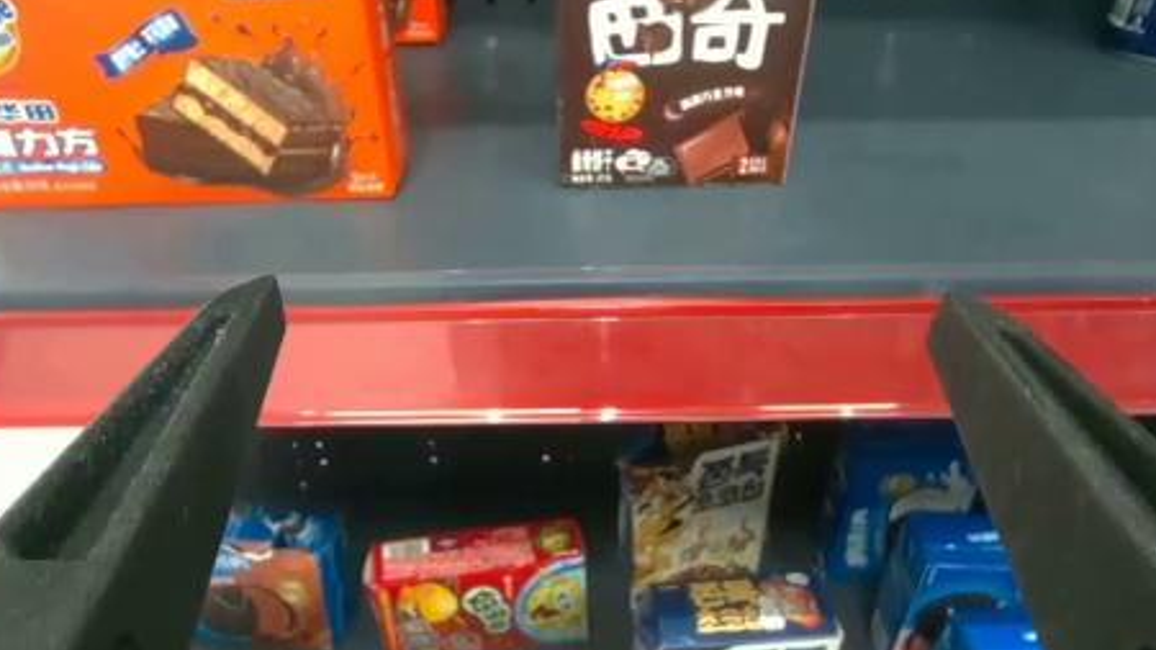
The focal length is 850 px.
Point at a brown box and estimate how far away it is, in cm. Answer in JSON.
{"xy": [689, 32], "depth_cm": 29.8}
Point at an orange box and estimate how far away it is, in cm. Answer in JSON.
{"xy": [140, 57], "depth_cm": 29.4}
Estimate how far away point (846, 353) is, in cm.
28.1
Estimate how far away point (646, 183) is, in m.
0.33
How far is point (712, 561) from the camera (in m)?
0.59
